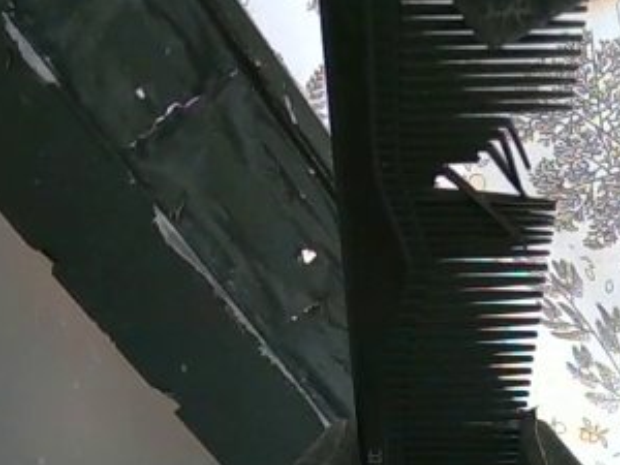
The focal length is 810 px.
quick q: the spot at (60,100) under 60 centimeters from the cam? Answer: Yep
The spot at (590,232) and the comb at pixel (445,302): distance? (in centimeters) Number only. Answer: 22.2
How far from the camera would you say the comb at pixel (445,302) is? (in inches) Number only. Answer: 4.8
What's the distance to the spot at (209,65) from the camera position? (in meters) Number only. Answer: 0.332
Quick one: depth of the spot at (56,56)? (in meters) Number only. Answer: 0.340
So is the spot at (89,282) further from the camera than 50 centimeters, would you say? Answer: Nope
